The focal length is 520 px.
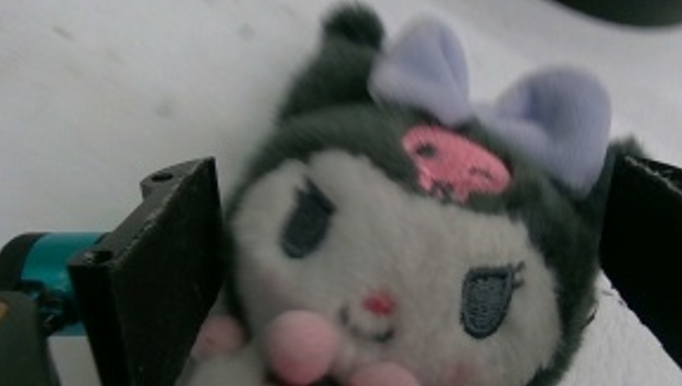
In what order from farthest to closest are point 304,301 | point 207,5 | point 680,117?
1. point 680,117
2. point 207,5
3. point 304,301

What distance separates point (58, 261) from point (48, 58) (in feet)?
0.232

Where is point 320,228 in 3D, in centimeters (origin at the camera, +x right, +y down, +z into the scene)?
(-0.3, 0.5, 7.7)

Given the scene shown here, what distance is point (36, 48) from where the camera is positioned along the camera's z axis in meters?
0.129

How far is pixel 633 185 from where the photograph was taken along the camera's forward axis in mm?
92

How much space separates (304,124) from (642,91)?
0.470 feet

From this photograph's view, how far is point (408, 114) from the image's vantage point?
0.296 ft

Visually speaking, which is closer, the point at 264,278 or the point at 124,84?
the point at 264,278

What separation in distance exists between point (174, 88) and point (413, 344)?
0.308ft

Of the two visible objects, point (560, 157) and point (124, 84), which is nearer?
point (560, 157)

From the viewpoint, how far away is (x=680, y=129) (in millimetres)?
171

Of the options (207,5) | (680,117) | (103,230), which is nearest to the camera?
(103,230)

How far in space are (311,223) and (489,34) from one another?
118 millimetres

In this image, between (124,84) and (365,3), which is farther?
(365,3)

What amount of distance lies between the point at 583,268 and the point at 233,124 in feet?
0.292

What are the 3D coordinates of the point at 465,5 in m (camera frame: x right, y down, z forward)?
(0.041, -0.062, 0.170)

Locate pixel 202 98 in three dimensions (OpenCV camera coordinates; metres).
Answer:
(-0.035, -0.024, 0.134)

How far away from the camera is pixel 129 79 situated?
13.2 cm

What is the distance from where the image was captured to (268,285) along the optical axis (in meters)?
0.076

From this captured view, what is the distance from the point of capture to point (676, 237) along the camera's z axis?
8.1cm

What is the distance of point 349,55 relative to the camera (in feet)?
0.374

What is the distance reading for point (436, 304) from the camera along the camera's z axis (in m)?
0.072

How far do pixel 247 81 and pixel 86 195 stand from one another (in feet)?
0.160
